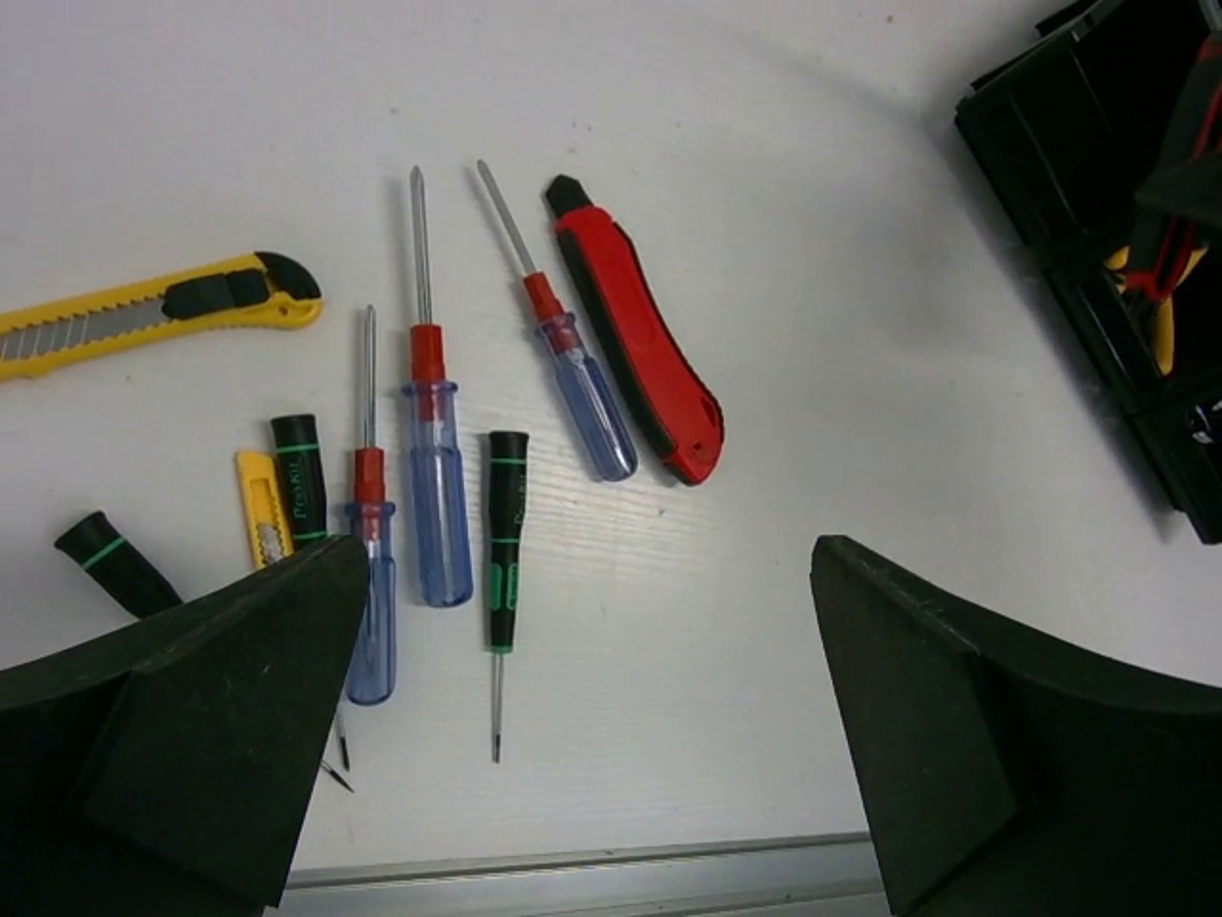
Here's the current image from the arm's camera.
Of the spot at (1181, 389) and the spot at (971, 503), the spot at (1181, 389) is higher.
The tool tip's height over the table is 19 centimetres.
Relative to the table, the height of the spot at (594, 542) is 0 centimetres.
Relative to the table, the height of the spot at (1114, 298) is 4 centimetres.
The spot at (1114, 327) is 4 centimetres above the table.
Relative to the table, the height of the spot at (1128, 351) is 4 centimetres.
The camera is 33 centimetres above the table.
